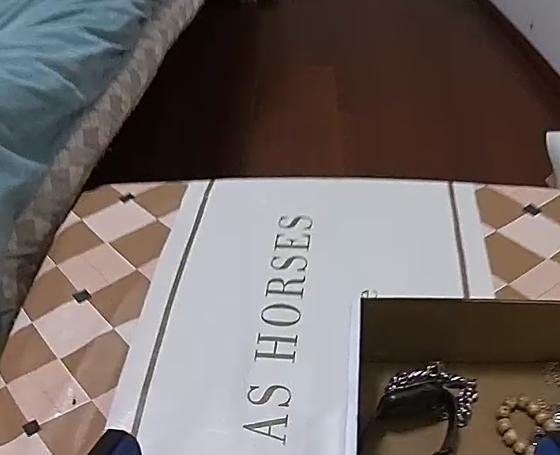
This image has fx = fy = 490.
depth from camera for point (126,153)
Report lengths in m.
1.333 metres
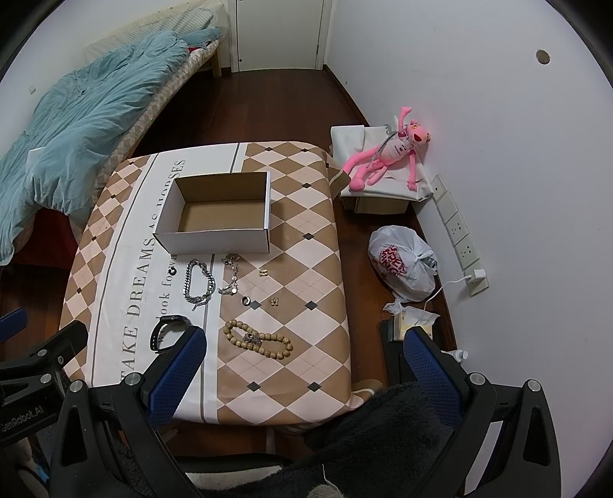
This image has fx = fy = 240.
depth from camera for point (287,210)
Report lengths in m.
0.426 metres
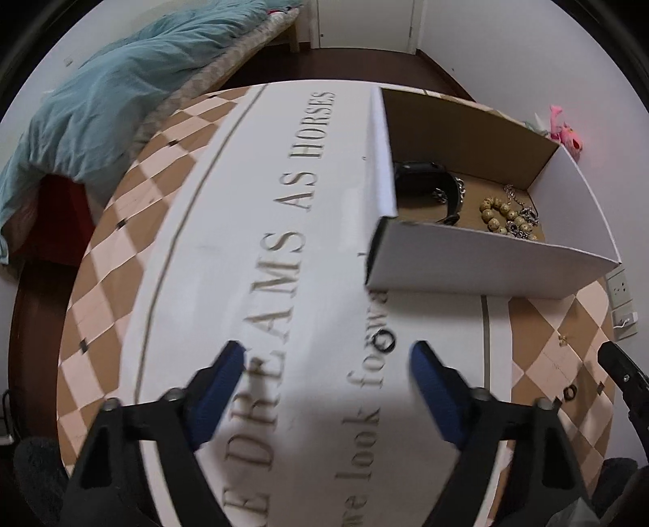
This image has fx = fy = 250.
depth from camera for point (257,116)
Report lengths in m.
0.233 metres
